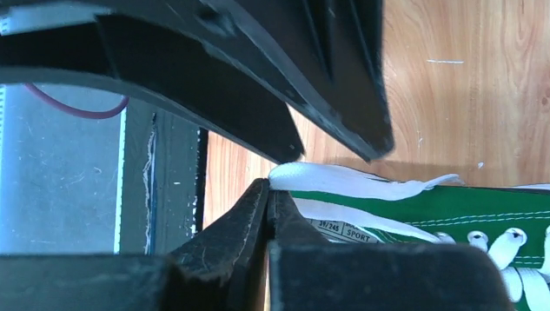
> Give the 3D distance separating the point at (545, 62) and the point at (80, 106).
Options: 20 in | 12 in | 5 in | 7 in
20 in
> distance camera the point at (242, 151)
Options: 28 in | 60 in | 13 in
13 in
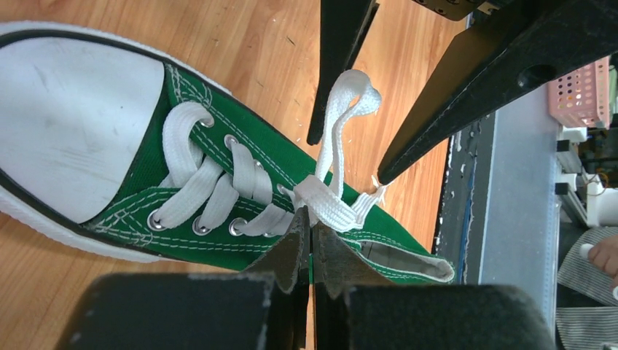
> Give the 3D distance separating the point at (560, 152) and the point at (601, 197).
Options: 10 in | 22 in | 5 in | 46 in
10 in
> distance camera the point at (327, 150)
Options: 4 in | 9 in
4 in
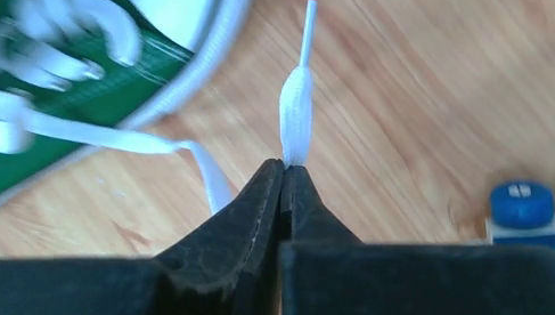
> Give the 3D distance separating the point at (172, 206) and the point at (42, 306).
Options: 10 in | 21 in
10 in
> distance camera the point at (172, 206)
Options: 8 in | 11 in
11 in
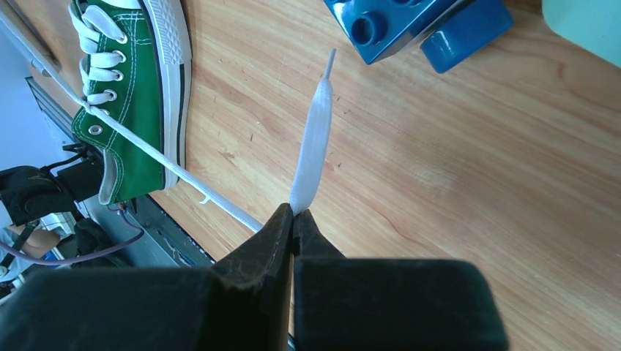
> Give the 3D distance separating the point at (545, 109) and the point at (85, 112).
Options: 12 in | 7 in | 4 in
12 in
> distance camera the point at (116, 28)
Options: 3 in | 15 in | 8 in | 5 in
8 in
